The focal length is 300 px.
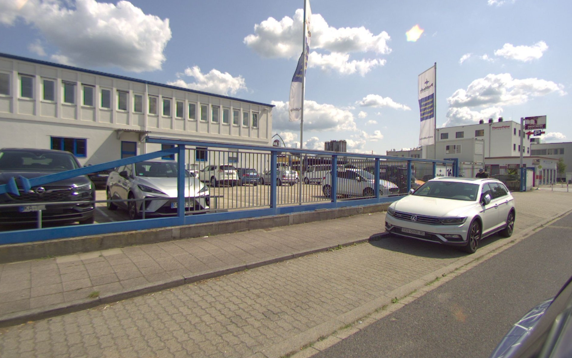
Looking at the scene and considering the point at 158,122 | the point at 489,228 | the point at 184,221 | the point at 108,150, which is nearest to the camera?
the point at 184,221

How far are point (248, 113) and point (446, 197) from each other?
948 inches

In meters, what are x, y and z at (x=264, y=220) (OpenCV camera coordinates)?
(-0.52, 0.98, 7.32)

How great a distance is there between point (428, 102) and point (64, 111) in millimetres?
22830

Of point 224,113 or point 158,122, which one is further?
point 224,113

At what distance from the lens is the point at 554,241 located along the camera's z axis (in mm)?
7080

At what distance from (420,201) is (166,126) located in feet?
71.6

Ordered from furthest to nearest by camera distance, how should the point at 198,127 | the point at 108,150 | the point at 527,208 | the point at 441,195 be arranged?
the point at 198,127 > the point at 108,150 > the point at 527,208 > the point at 441,195

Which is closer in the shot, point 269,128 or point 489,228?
point 489,228

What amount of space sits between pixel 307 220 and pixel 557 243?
5.78 m

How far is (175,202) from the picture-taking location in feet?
21.0

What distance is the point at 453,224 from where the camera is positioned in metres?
5.99

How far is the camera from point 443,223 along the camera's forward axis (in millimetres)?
6037

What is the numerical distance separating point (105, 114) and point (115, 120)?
2.35ft

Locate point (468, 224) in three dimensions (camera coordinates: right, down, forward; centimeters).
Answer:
(360, 87, 598)

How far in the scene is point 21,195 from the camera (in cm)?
511

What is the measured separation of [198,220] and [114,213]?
3.27m

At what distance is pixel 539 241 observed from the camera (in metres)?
7.19

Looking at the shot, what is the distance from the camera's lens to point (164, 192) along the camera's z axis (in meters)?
6.69

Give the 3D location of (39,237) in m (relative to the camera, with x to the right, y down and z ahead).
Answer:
(-3.90, 0.89, 4.71)

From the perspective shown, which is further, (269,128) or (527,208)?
(269,128)

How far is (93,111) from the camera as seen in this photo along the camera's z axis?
20.8 meters

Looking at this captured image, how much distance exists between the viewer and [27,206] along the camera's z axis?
505 cm
